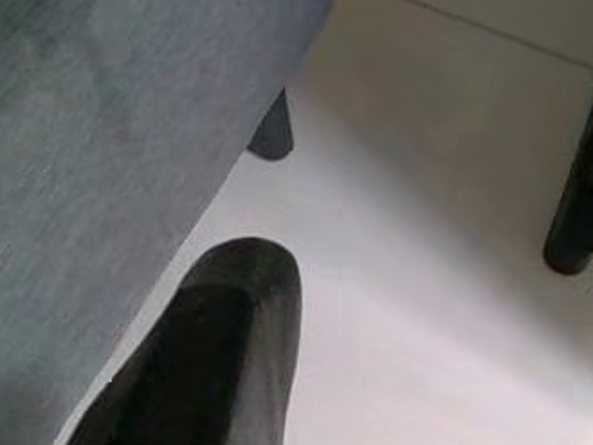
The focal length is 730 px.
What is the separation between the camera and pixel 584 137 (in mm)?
625

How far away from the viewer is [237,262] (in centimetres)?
8.4

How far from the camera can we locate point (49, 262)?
302 millimetres

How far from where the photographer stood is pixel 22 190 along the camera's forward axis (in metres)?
0.26

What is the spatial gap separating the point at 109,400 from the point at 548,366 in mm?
555

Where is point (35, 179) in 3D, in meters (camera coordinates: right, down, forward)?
(-0.093, -0.015, 0.268)

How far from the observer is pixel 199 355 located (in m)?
0.07

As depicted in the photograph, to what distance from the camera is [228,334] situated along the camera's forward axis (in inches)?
2.69

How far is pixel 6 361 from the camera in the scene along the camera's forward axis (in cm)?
30.1

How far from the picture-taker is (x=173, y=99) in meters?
0.35

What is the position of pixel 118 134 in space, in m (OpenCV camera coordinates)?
(-0.074, -0.036, 0.312)

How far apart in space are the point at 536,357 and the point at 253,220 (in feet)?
0.85

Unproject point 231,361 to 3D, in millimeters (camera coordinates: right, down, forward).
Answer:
(-6, 13, 65)

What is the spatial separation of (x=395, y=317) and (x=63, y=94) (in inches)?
14.60

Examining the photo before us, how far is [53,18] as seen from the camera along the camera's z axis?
0.818ft
